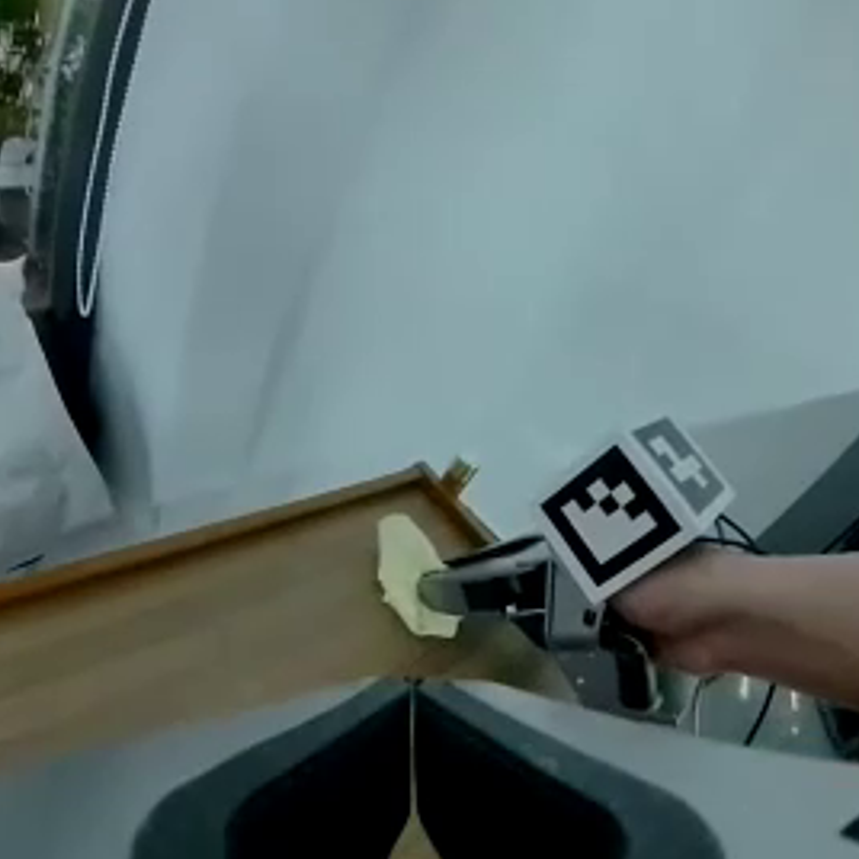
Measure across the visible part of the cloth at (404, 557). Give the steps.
Actual span ≈ 9.6 cm
Edges: (391, 513), (429, 636)
Apparent span = √((429 - 391)² + (636 - 513)²) = 129 px
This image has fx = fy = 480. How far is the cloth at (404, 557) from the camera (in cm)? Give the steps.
Distance from the camera = focal length × actual span / apparent span = 480 × 9.6 / 129 = 35.7 cm
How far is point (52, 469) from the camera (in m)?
0.351
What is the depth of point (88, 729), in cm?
20.1
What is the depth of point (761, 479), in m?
0.966
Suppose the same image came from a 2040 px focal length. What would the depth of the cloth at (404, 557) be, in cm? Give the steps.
Distance from the camera = focal length × actual span / apparent span = 2040 × 9.6 / 129 = 151.8 cm
